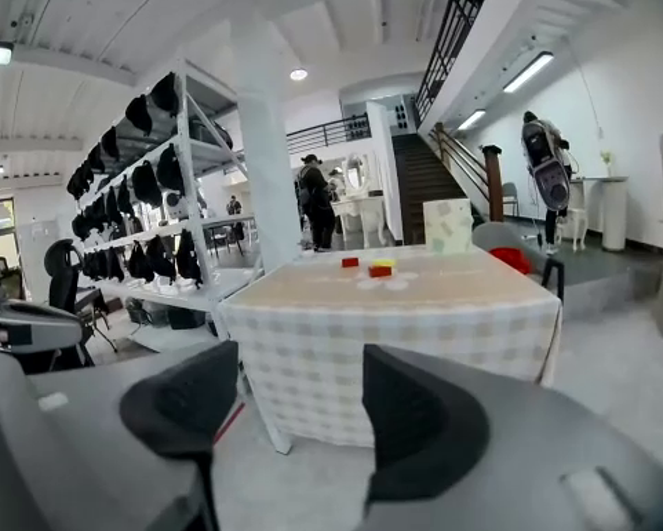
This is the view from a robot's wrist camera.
Checking: how far is pixel <359, 251> from my camera right now? Round it.
Answer:
Its depth is about 93 centimeters.
What distance is pixel <466, 84> from the camera at? Round it.
Answer:
227 centimeters or so.
Pixel <298, 131> is how far from the camera? Round it.
Answer:
Approximately 581 centimeters.
Guess how far pixel <259, 266> is from the lens. Round it.
Answer:
About 132 centimeters.
Give me the direct distance from pixel <298, 131> to pixel <262, 134>. Round it.
Answer:
Roughly 596 centimeters in a straight line.
how far pixel <466, 84> from pixel <359, 251>
Round it.
Answer:
About 361 centimeters, straight-line.
Can you tell me which is farther away, pixel <462, 98> or pixel <262, 134>?
Answer:
Pixel <462, 98> is the farther one.
